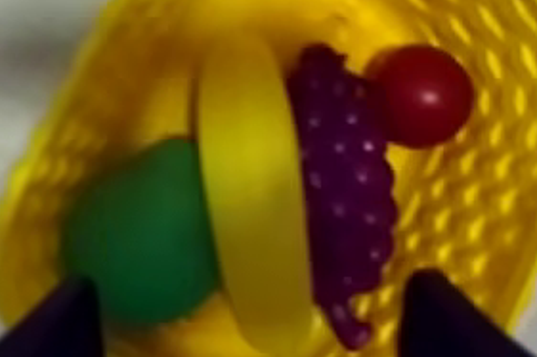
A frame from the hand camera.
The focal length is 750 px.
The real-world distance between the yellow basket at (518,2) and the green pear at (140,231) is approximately 16.8 cm.
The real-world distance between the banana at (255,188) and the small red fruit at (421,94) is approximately 9.2 cm.
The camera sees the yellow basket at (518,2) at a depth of 27.9 cm.
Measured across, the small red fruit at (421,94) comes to 4.2 cm.
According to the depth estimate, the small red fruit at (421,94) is 31.0 cm from the camera.
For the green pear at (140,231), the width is 5.6 cm.
